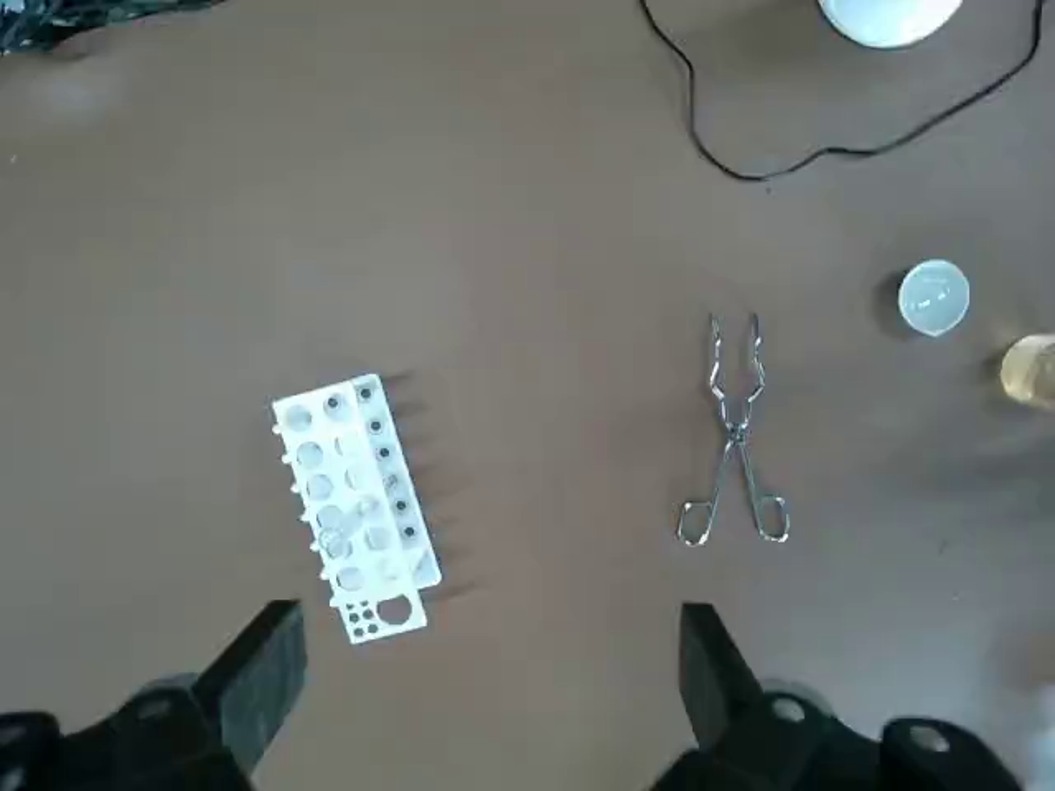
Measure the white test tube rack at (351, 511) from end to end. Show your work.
Physical size: about 22.4 cm
Endpoints: (321, 387), (399, 632)
Size in the image = sqrt((399 - 321)^2 + (632 - 387)^2) = 257 px
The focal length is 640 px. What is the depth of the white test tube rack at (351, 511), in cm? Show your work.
Depth = focal length * physical size / size in the image = 640 * 22.4 / 257 = 55.8 cm
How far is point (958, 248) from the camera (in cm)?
60.1
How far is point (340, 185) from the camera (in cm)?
59.6
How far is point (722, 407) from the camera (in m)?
0.622
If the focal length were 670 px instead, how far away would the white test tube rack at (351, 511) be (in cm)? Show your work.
Depth = focal length * physical size / size in the image = 670 * 22.4 / 257 = 58.4 cm
